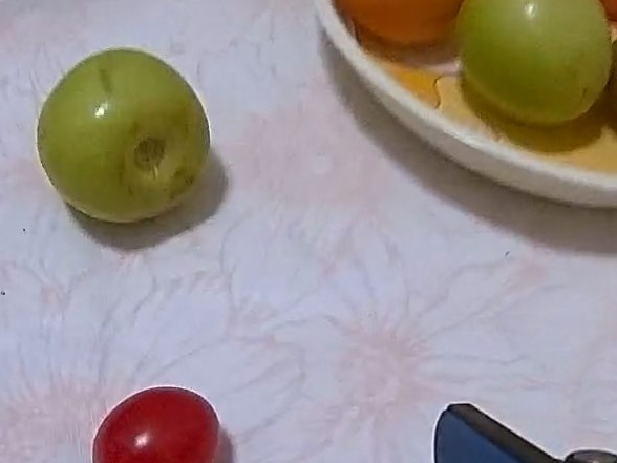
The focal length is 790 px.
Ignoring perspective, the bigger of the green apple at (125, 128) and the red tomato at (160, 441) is the green apple.
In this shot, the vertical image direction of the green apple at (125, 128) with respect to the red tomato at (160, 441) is up.
